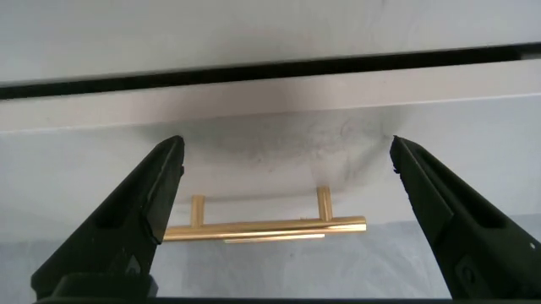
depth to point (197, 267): 64.3cm
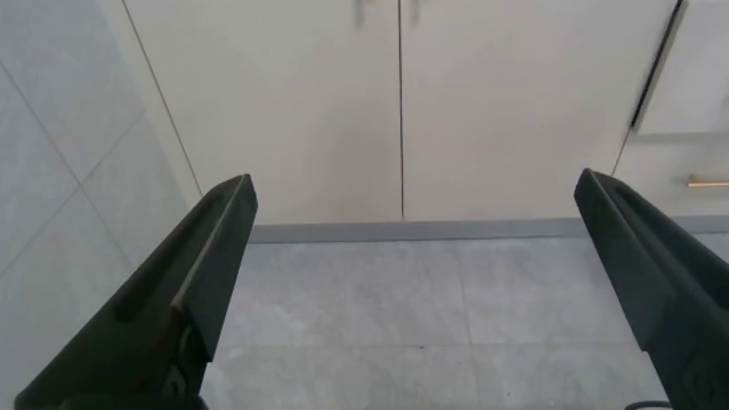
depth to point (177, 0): 64.2cm
